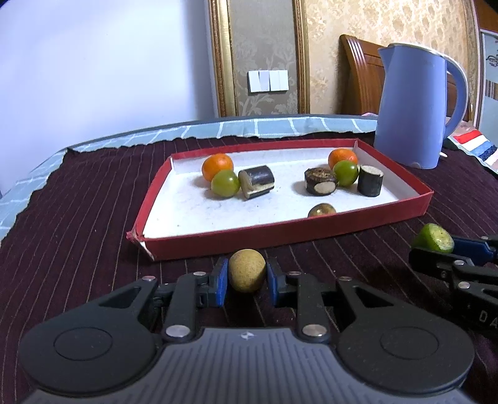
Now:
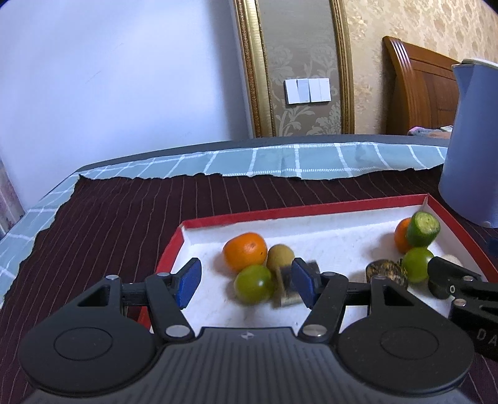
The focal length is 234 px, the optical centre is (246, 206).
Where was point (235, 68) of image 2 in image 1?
[205, 61]
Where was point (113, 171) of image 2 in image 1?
[98, 145]
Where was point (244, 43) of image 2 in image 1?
[214, 39]
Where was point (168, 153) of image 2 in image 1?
[146, 130]
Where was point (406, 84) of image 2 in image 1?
[359, 76]
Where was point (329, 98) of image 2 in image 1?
[287, 88]
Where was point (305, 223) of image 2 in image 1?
[260, 156]
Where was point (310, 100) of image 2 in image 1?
[270, 89]
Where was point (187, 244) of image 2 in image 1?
[173, 172]
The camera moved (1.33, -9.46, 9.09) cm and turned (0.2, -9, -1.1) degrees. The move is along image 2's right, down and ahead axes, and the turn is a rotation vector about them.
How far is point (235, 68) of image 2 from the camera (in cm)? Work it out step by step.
Match in image 1: (205, 61)
Lens distortion: too large to triangulate
Depth by eye ≈ 74.2 cm
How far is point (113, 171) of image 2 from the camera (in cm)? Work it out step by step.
Match in image 1: (98, 145)
Lens distortion: too large to triangulate
Depth by eye ≈ 56.1 cm
